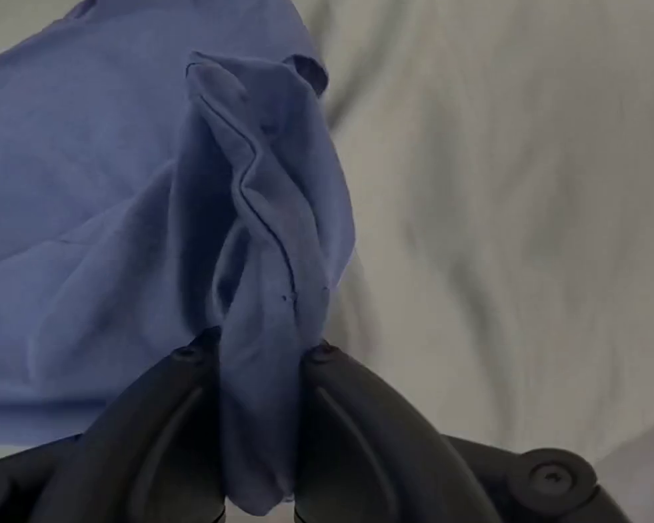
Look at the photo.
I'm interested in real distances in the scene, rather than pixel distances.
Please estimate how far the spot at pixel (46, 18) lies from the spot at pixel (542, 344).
about 51.7 cm

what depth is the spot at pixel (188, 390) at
about 7.8 cm

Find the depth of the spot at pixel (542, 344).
about 16.0 cm

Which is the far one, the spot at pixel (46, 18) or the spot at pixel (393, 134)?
the spot at pixel (46, 18)

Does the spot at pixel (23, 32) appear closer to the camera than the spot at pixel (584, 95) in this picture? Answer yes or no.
no

